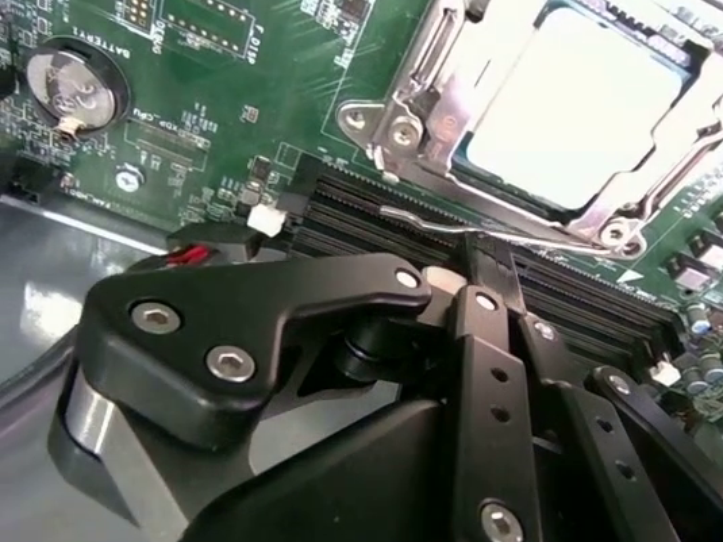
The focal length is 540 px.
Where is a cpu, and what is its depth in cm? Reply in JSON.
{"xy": [572, 106], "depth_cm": 12.8}
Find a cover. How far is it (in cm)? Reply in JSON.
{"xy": [412, 95], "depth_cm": 12.9}
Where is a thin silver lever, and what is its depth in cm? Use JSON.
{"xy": [403, 214], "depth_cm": 15.6}
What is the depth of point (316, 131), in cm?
14.2
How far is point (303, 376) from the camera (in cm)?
10.2
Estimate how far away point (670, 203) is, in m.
0.156
